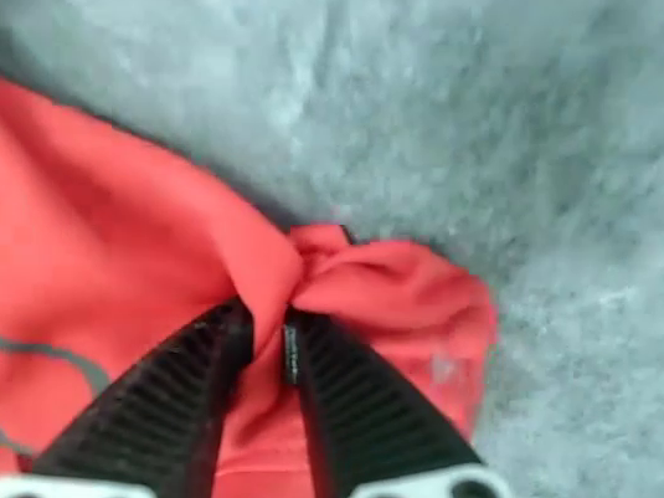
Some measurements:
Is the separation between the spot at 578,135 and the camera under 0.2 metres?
Yes.
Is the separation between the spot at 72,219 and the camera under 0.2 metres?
Yes.
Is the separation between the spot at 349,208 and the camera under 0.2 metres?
Yes.
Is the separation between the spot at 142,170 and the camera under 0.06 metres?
No.
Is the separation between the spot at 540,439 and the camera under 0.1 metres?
No.
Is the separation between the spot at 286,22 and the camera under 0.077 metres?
No.
